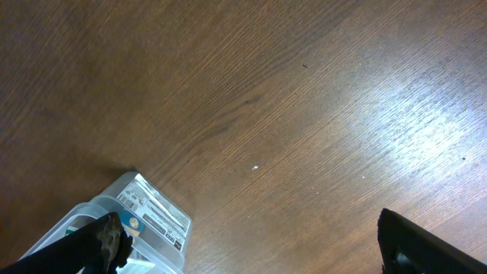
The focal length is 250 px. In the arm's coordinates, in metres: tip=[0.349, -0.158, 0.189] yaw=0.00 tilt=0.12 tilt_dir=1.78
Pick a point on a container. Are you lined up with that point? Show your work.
Container: pixel (157, 224)
Spot straight below the gripper: (246, 114)
Error right in the image: about -0.095 m
Error up in the image: about -0.111 m
Image right, in the arm's axes = (cos(yaw), sin(yaw)) = (cos(0.00), sin(0.00)) = (1.000, 0.000)
Image up, in the arm's axes = (-sin(yaw), cos(yaw)) = (0.000, 1.000)
Move = error right * image right + error up * image up = -0.095 * (1.000, 0.000) + (-0.111) * (0.000, 1.000) = (-0.095, -0.111) m
Target = tip + move = (0.349, -0.158) + (-0.095, -0.111) = (0.254, -0.269) m
Length of the move = sqrt((-0.095)^2 + (-0.111)^2) = 0.146 m
Lined up (within 0.02 m)? 0.146 >= 0.02, so no
